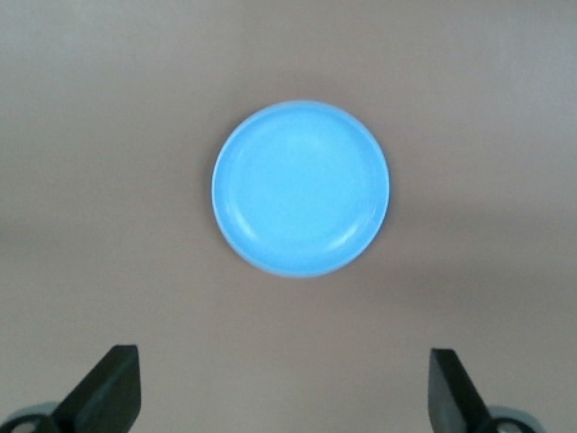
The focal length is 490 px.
Is the plate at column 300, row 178 beyond where the jaws end up after a 21 centimeters advance along their pointing direction?
=> yes
In the end effector frame, what up/down move lines me up with the plate in cm? Tell me briefly.
=> That's 1.5 centimeters up, gripper frame.
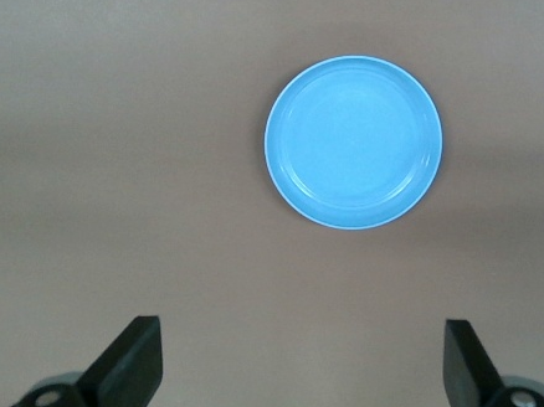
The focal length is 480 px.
Is the plate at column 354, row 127 beyond where the jaws end up after a 20 centimeters advance along their pointing direction?
=> yes
In the end effector frame, what up/down move lines me up with the plate in cm? Tell me briefly.
=> That's 4.6 centimeters up, gripper frame.
